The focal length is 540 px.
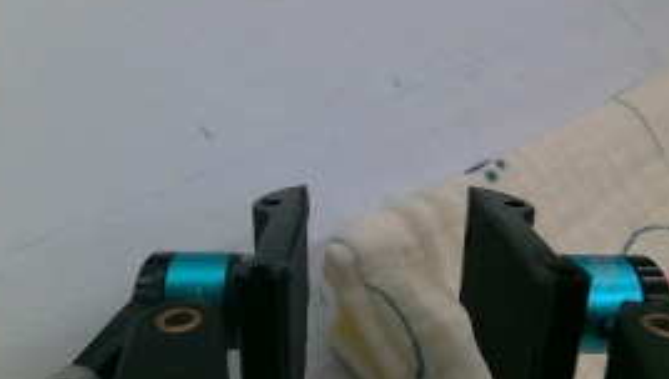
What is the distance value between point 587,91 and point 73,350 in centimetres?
18.5

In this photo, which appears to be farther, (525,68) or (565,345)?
(525,68)

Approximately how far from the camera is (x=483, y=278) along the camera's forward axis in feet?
0.30

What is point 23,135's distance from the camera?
13.5 centimetres

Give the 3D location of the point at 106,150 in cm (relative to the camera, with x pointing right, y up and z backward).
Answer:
(-5.8, 1.0, -13.8)

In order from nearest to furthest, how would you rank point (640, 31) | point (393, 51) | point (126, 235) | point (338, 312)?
point (338, 312)
point (126, 235)
point (393, 51)
point (640, 31)

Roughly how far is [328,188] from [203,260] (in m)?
0.07

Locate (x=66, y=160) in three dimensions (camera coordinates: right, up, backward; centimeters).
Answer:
(-6.6, 0.7, -13.4)

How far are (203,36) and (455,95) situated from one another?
0.275ft

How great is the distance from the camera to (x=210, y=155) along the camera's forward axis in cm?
14.4

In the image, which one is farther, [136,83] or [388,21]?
[388,21]

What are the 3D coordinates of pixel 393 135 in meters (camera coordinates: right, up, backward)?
(0.018, 0.016, -0.164)

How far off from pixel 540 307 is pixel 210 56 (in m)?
0.13

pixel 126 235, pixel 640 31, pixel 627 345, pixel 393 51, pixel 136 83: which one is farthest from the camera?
pixel 640 31

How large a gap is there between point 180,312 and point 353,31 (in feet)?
0.47

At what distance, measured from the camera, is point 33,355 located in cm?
10.5

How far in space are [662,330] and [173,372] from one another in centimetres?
6.0

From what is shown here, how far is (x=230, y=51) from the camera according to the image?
17.1 centimetres

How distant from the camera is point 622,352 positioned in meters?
0.07

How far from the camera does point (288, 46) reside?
178 mm

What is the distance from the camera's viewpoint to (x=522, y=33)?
0.21 metres

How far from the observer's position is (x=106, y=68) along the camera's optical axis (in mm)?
155

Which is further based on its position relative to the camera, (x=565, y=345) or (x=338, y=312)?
(x=338, y=312)
